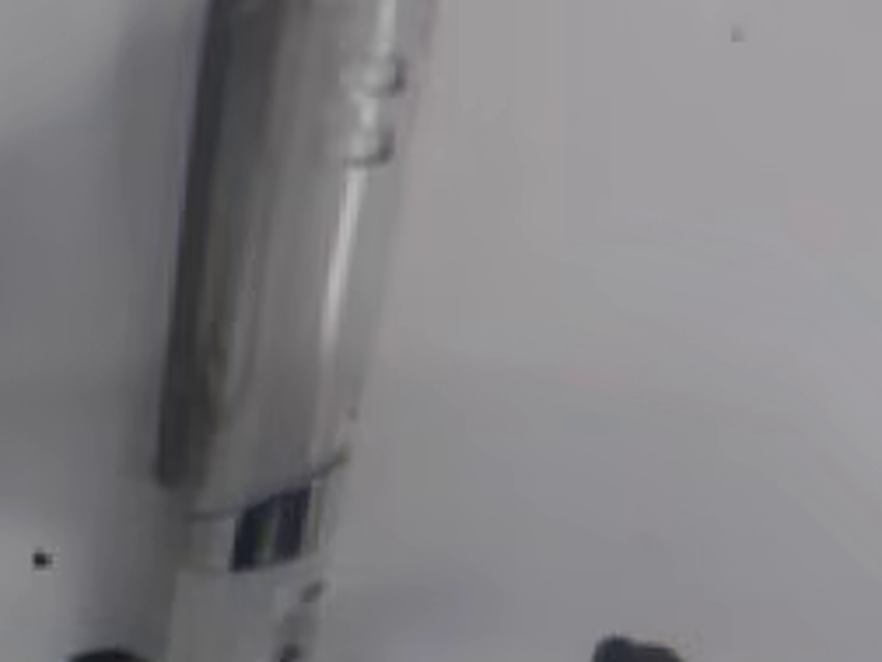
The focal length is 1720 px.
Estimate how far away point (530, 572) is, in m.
0.14
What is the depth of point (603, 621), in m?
0.14
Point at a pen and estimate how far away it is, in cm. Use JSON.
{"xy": [320, 12], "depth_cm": 11.8}
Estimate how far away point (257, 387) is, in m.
0.13
